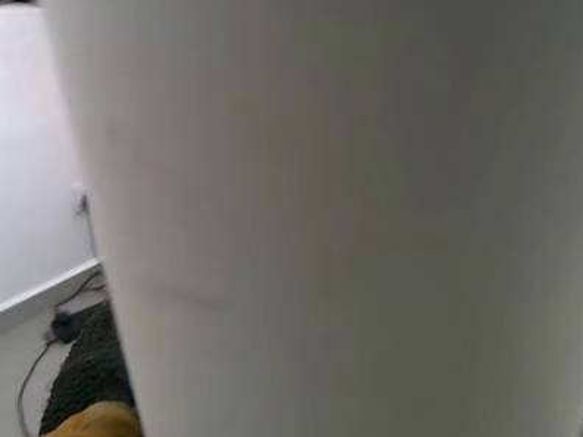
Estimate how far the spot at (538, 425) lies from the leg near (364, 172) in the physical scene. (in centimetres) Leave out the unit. 3.6
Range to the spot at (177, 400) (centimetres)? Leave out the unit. 6.3
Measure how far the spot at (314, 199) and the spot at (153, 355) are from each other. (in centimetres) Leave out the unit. 2.7
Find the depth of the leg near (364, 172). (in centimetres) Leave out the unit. 4.8
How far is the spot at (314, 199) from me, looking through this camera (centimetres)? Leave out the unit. 4.9
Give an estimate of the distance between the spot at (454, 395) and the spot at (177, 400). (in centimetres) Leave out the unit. 2.8
